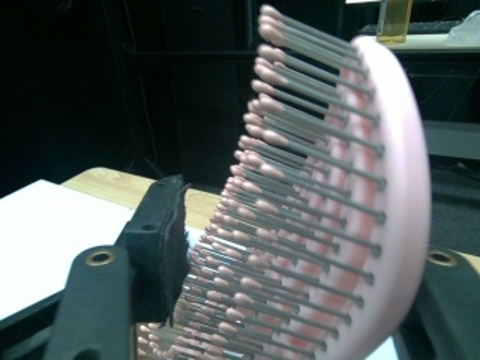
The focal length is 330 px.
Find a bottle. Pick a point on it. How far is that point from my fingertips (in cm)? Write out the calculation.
Where the fingertips would meet: at (247, 199), depth ≈ 11.2 cm
Bottle: at (395, 17), depth ≈ 93.2 cm
Ahead = object depth − fingertip depth = 93.2 − 11.2 = 82.0 cm
Right of the fingertips ≈ 49.2 cm
Down from the fingertips ≈ -47.5 cm
Straight-line distance = √(ahead² + right² + down²) = √(82.0² + 49.2² + (-47.5)²) = 106.8 cm
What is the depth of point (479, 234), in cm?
130.2
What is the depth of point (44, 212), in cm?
43.1
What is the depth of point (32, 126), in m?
1.14
